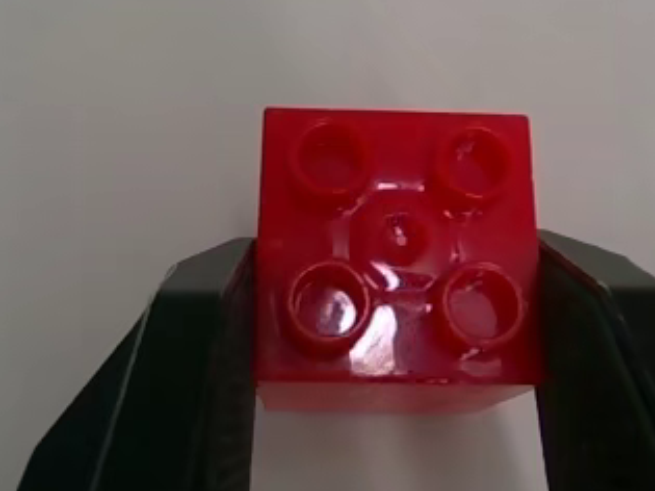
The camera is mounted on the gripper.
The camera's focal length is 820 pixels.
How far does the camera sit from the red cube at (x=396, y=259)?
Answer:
9.0 cm.
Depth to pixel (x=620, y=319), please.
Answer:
7.0 cm.
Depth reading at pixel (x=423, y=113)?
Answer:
9.3 cm.
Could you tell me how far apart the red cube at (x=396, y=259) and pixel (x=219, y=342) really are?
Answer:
2.6 cm.
